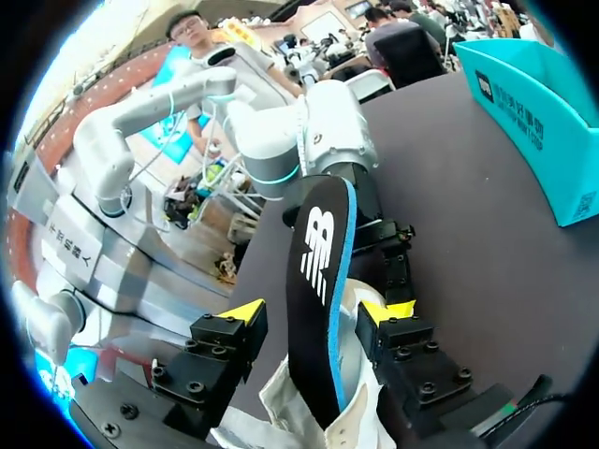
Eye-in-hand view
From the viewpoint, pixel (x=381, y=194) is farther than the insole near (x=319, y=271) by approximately 20.4cm.
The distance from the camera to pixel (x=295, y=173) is 33.3cm.
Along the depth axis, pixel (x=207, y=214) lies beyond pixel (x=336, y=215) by 167.6cm.
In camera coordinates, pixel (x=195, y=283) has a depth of 67.4cm.
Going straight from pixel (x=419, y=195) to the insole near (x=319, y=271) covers 23.1cm.
